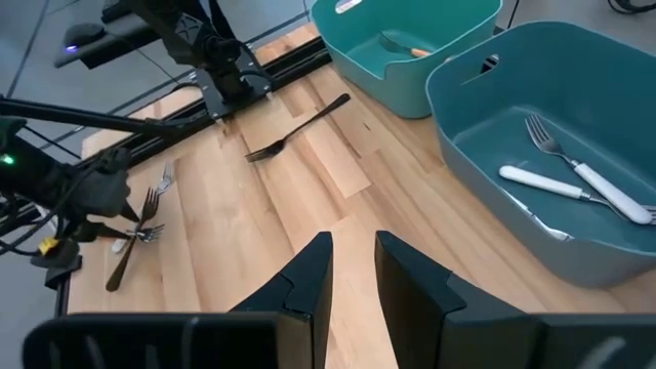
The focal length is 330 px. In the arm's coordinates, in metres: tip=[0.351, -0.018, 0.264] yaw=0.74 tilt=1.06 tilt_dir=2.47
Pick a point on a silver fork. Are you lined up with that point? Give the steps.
Silver fork: at (631, 209)
Spot straight below the gripper: below the picture
Gap right in the picture ~ 0.243 m
Gap up in the picture ~ 0.142 m
Picture right, in the arm's axes = (cos(yaw), sin(yaw)) = (cos(0.74), sin(0.74)) = (0.738, 0.674)
Picture up, in the arm's axes = (-sin(yaw), cos(yaw)) = (-0.674, 0.738)
Move = gap right * picture right + gap up * picture up = 0.243 * (0.738, 0.674) + 0.142 * (-0.674, 0.738) = (0.084, 0.269) m
Goal = tip + move = (0.351, -0.018) + (0.084, 0.269) = (0.435, 0.251) m
Distance to move = sqrt(0.084**2 + 0.269**2) = 0.282 m
Lined up (within 0.02 m)? 0.282 >= 0.02, so no
